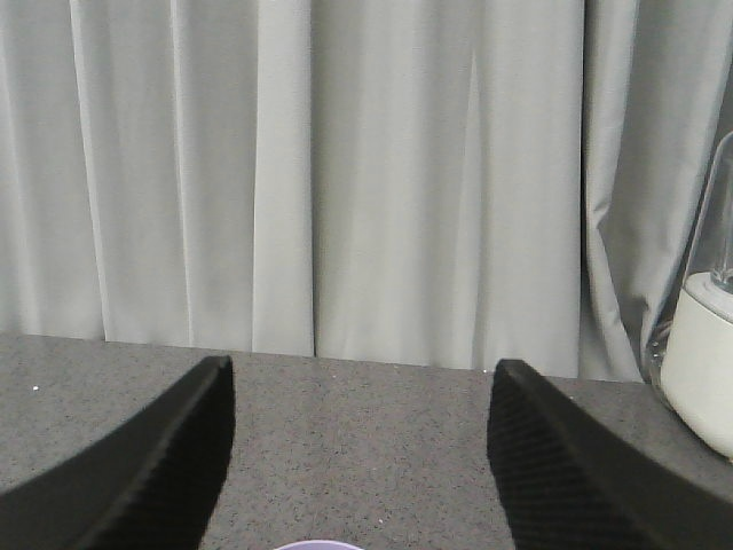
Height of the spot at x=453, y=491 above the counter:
0 mm.
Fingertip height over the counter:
340 mm.
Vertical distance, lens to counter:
406 mm.
